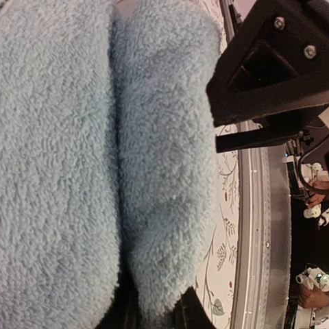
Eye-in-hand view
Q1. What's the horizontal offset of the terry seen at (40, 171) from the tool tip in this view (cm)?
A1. It comes to 3.5 cm left.

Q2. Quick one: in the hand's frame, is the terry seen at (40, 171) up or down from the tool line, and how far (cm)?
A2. Offset is 5.6 cm up.

